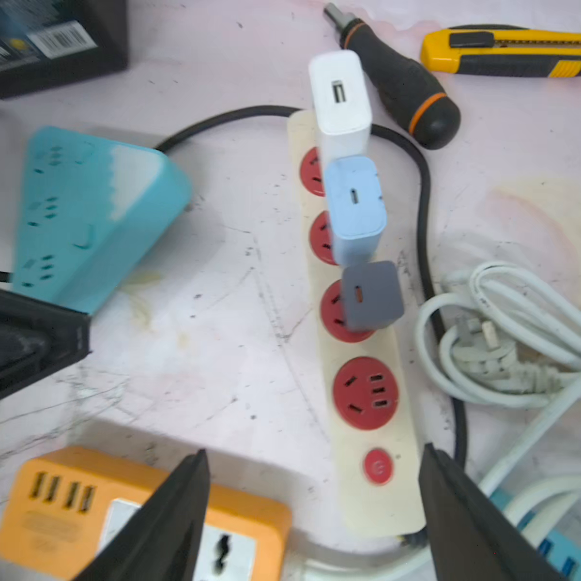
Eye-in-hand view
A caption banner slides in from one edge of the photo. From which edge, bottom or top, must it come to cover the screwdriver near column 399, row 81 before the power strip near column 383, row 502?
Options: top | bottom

top

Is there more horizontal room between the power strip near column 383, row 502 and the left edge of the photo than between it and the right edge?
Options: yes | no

yes

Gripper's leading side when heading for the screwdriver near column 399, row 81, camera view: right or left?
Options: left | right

right

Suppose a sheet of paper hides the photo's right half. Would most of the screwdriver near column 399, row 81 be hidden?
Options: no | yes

yes

